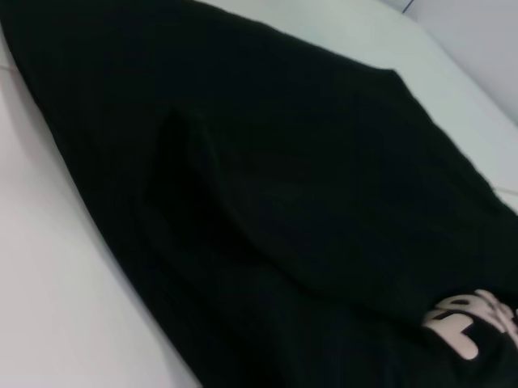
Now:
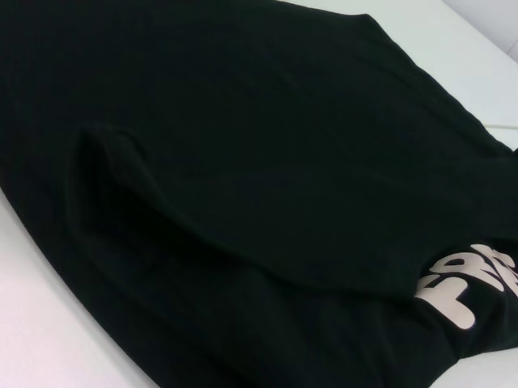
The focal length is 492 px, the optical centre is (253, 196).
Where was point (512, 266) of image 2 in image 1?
[512, 316]
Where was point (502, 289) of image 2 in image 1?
[503, 331]
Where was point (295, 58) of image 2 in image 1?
[326, 97]
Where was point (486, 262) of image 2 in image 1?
[489, 306]
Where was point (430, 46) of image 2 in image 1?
[448, 108]
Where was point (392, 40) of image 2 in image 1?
[414, 96]
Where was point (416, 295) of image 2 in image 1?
[423, 324]
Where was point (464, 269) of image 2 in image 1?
[469, 308]
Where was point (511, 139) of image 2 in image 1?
[515, 204]
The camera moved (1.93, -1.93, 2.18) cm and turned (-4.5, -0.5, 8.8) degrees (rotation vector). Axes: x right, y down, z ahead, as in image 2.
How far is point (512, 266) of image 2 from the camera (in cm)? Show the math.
Match in image 1: (512, 316)
Lens distortion: small
With the camera's turn undone = (512, 316) rotated by (4.5, 0.5, -8.8) degrees = (526, 236)
Parallax in y = 236 - 266 = -30 px
Pixels from centre = 236 - 196 = 40 px
Depth = (focal length * move down - pixels from centre * move ahead) / parallax = (492 * (-1.93) - 40 * 2.18) / (-30) = (-949.56 - 87.2) / (-30) = -1036.76 / (-30) = 34.6 cm
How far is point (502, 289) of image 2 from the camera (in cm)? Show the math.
Match in image 1: (503, 331)
Lens distortion: small
With the camera's turn undone = (503, 331) rotated by (4.5, 0.5, -8.8) degrees = (519, 252)
Parallax in y = 252 - 289 = -37 px
Pixels from centre = 252 - 196 = 56 px
Depth = (focal length * move down - pixels from centre * move ahead) / parallax = (492 * (-1.93) - 56 * 2.18) / (-37) = (-949.56 - 122.08) / (-37) = -1071.64 / (-37) = 29.0 cm
